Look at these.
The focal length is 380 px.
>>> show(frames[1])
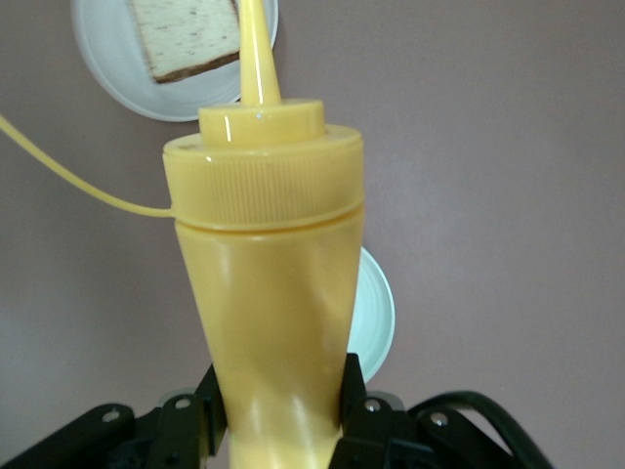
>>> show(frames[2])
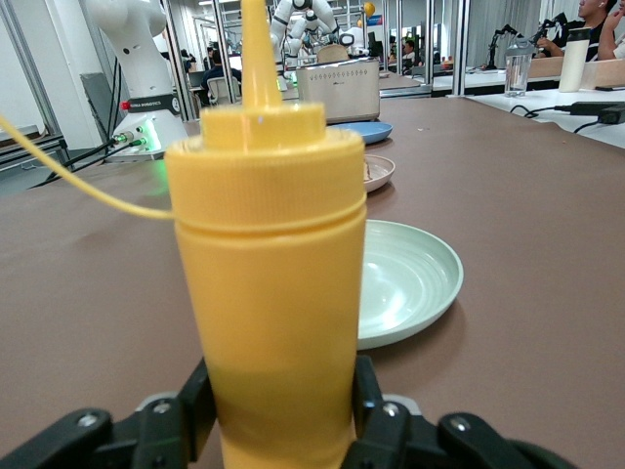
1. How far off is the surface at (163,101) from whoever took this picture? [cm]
About 99.9 cm
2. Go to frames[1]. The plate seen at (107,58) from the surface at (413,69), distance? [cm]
About 31.0 cm
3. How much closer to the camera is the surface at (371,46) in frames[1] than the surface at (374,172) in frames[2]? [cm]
25.8 cm
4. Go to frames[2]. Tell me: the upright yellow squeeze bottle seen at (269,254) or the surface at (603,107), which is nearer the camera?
The upright yellow squeeze bottle seen at (269,254)
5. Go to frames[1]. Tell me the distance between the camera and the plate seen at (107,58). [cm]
About 38.1 cm
